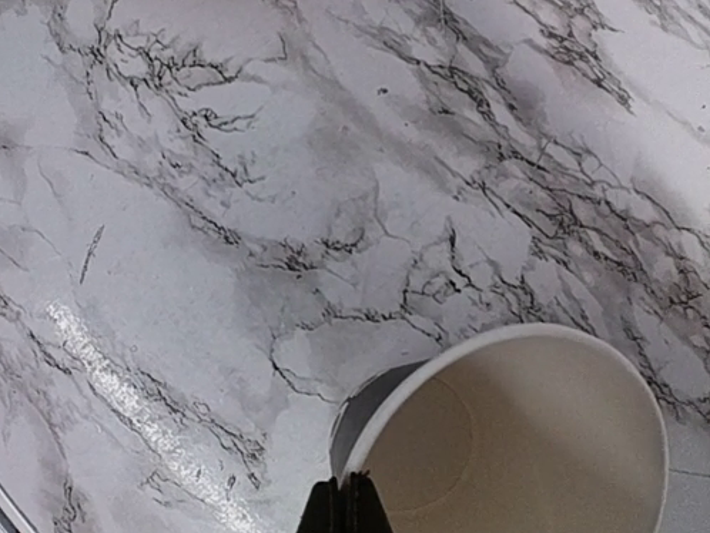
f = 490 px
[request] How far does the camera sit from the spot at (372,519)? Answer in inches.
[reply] The camera is 3.1 in from the spot at (372,519).
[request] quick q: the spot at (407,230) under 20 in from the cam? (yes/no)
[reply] yes
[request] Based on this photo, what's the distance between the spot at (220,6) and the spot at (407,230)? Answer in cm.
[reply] I get 15.4 cm.
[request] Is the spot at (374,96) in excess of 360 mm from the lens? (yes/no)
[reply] no
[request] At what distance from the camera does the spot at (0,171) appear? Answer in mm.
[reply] I'd say 208 mm.
